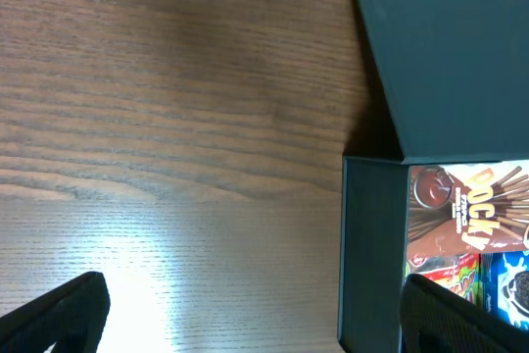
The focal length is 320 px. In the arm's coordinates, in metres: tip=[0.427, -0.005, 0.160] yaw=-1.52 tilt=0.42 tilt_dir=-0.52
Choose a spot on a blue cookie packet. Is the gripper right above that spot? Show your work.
Blue cookie packet: pixel (508, 268)
Spot straight below the gripper: (202, 197)
Gap right in the image ~ 0.269 m
Gap up in the image ~ -0.066 m
Image right, in the arm's axes = (cos(yaw), sin(yaw)) = (cos(-1.52), sin(-1.52)) = (0.051, -0.999)
Image up, in the arm's axes = (-sin(yaw), cos(yaw)) = (0.999, 0.051)
Move = gap right * image right + gap up * image up = 0.269 * (0.051, -0.999) + (-0.066) * (0.999, 0.051) = (-0.052, -0.272) m
Target = tip + move = (0.427, -0.005) + (-0.052, -0.272) = (0.375, -0.277) m
Length of the move = sqrt((-0.052)**2 + (-0.272)**2) = 0.277 m
Lined up (within 0.02 m)? 0.277 >= 0.02, so no
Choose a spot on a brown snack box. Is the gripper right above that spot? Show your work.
Brown snack box: pixel (478, 212)
Spot straight below the gripper: (202, 197)
Gap right in the image ~ 0.210 m
Gap up in the image ~ -0.009 m
Image right, in the arm's axes = (cos(yaw), sin(yaw)) = (cos(-1.52), sin(-1.52)) = (0.051, -0.999)
Image up, in the arm's axes = (-sin(yaw), cos(yaw)) = (0.999, 0.051)
Move = gap right * image right + gap up * image up = 0.210 * (0.051, -0.999) + (-0.009) * (0.999, 0.051) = (0.002, -0.210) m
Target = tip + move = (0.427, -0.005) + (0.002, -0.210) = (0.429, -0.215) m
Length of the move = sqrt(0.002**2 + (-0.210)**2) = 0.210 m
Lined up (within 0.02 m)? 0.210 >= 0.02, so no
